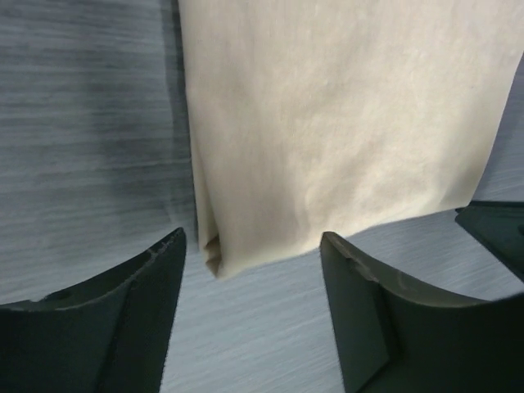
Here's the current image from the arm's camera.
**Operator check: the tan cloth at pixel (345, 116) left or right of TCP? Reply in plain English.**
Right, that's it.

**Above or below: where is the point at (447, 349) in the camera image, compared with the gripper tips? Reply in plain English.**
The point at (447, 349) appears below the gripper tips in the camera image.

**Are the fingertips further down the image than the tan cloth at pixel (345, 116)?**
Yes.

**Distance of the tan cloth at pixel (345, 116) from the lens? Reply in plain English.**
Approximately 178 millimeters.

